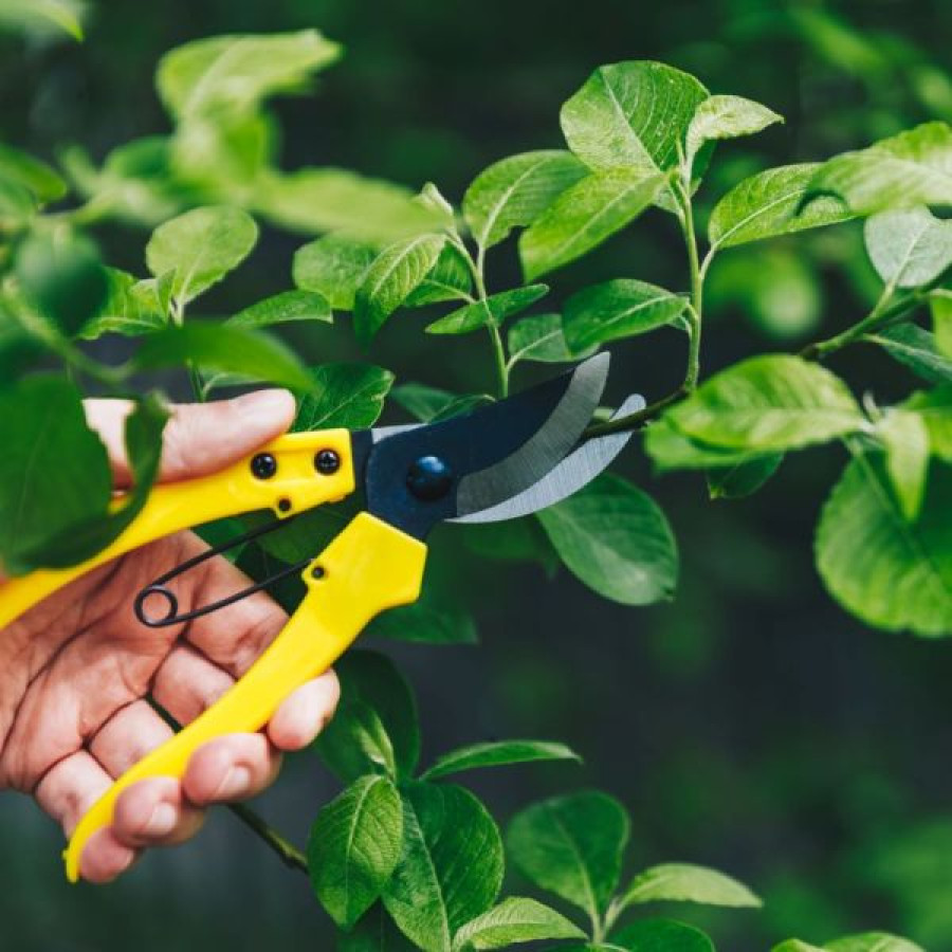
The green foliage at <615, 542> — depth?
59.3 centimeters or so.

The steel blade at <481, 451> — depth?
54.7 centimeters or so.

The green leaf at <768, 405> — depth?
45.1 centimeters or so.

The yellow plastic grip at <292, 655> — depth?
53.1 centimeters or so.

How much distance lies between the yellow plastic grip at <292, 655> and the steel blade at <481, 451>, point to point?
Close to 7.3 centimeters.

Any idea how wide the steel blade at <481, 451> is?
I'd say 2.4 centimeters.

